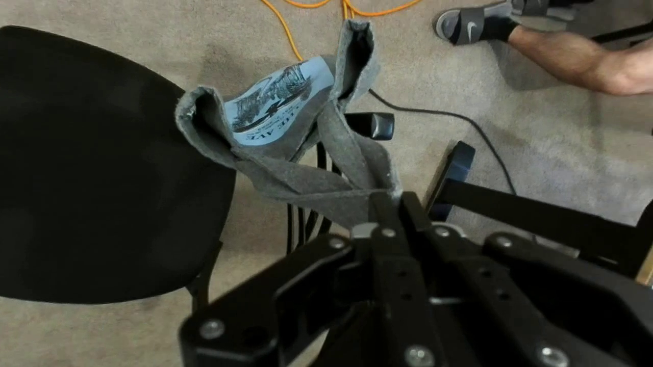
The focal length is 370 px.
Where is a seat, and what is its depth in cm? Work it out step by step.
Pixel: (116, 197)
Edge pixels: (111, 302), (119, 56)
Size in pixels = sqrt((119 - 111)^2 + (302 - 56)^2) = 246 px
Actual size ≈ 45.3 cm
Distance = focal length * actual size / size in pixels = 370 * 45.3 / 246 = 68.1 cm
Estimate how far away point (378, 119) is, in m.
0.34
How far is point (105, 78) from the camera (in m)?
0.64
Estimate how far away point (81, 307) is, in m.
1.14
